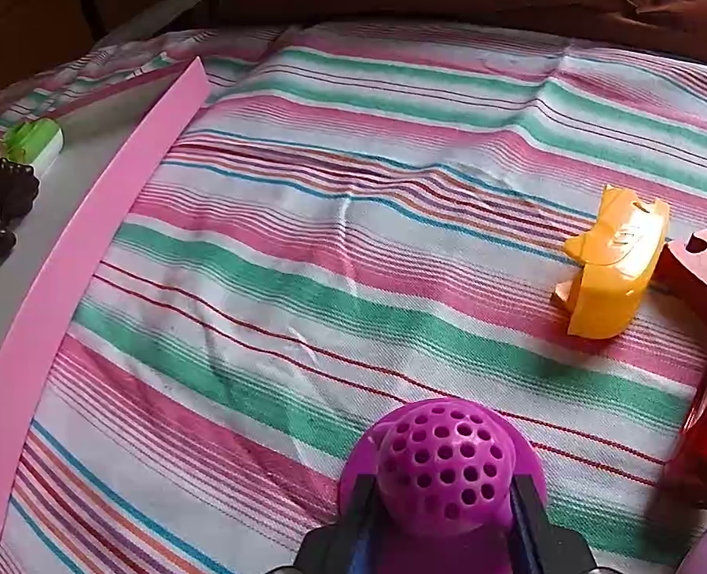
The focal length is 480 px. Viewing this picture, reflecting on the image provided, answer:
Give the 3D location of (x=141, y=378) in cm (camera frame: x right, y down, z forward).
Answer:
(-7.9, 3.0, 16.4)

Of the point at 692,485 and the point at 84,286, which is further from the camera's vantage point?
the point at 84,286

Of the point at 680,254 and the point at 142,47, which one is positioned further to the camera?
the point at 142,47

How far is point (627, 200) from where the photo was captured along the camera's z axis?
15.7cm

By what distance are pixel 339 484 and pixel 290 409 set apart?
3.4 centimetres

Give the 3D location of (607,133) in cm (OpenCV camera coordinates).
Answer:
(12.7, -8.5, 21.8)

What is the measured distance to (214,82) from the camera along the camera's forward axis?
34.3 cm

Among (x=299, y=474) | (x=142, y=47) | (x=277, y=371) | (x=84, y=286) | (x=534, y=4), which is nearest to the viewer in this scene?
(x=299, y=474)

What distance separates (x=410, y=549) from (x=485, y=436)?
0.100ft

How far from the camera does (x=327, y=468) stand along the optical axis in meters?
0.13

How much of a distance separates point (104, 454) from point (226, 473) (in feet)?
0.16

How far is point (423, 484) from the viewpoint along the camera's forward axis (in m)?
0.09

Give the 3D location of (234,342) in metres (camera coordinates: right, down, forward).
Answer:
(-0.043, 0.019, 0.167)

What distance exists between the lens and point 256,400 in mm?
151

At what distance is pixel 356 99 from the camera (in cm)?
26.8

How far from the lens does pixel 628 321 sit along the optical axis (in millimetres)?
137

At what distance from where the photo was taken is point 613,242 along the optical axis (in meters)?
0.14

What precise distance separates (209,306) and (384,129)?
129 millimetres

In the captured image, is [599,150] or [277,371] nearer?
[277,371]

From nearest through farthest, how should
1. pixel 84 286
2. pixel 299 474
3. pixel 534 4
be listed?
pixel 299 474 → pixel 84 286 → pixel 534 4

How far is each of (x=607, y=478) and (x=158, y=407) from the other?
146 mm

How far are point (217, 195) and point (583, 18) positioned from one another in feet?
0.92

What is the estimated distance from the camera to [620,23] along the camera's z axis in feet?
0.90
